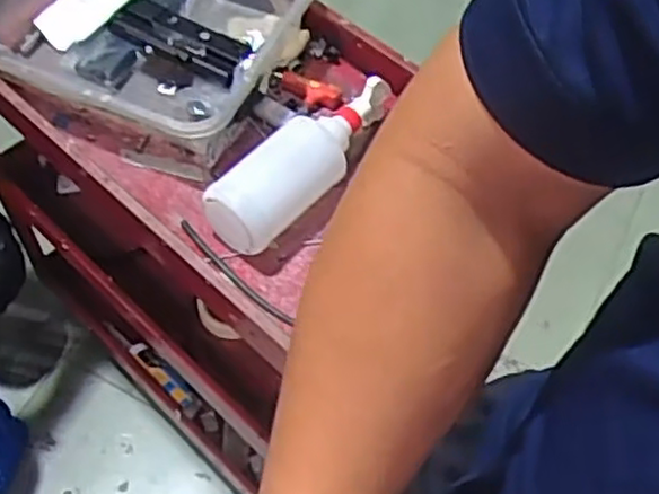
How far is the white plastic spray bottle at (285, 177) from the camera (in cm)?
84.9
